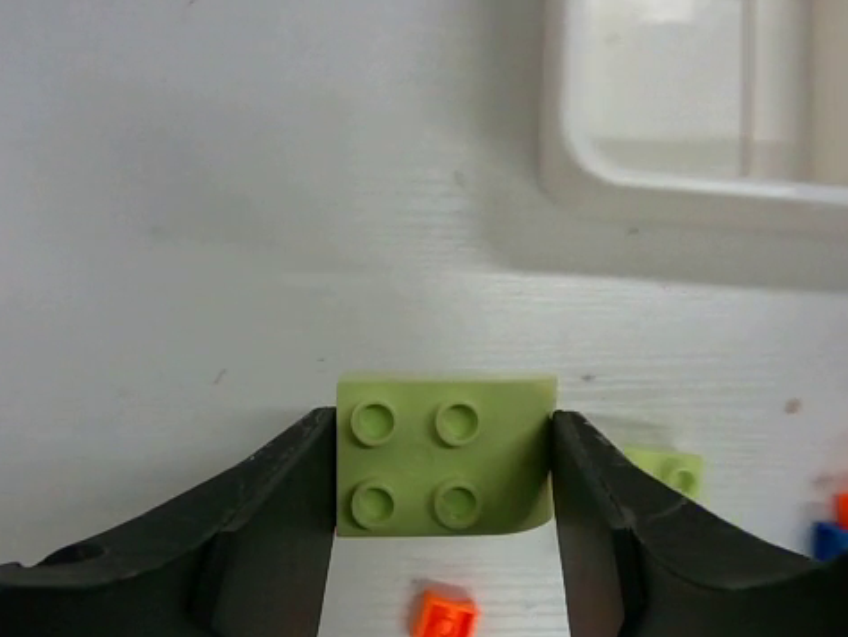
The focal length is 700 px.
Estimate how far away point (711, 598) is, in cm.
4.9
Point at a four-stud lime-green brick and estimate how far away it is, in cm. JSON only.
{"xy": [448, 476], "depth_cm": 13.8}
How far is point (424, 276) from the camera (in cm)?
21.1
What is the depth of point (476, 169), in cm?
21.4
